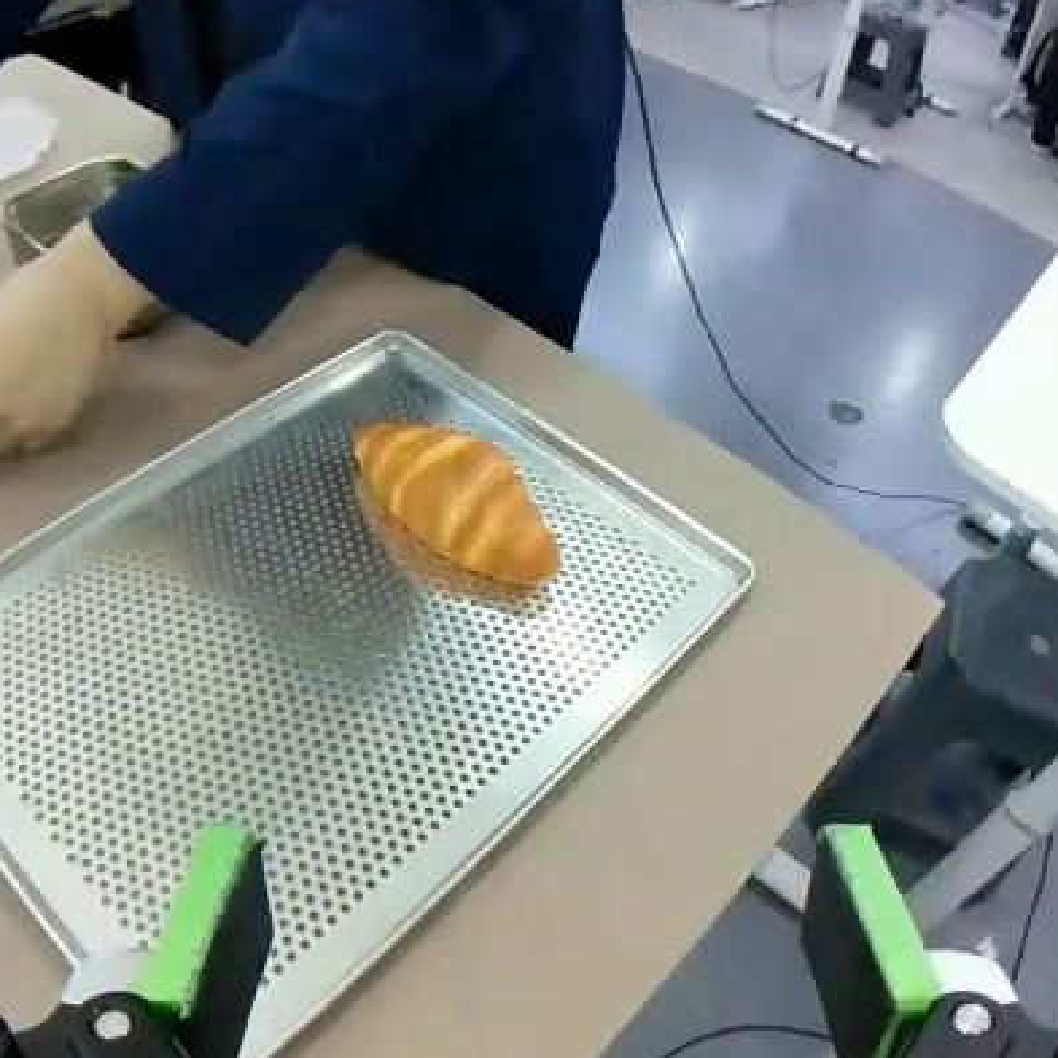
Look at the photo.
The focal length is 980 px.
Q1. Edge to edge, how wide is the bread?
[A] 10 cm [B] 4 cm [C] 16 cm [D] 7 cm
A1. D

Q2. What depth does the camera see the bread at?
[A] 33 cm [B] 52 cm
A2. B

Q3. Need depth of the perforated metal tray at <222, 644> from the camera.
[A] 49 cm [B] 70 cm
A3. A

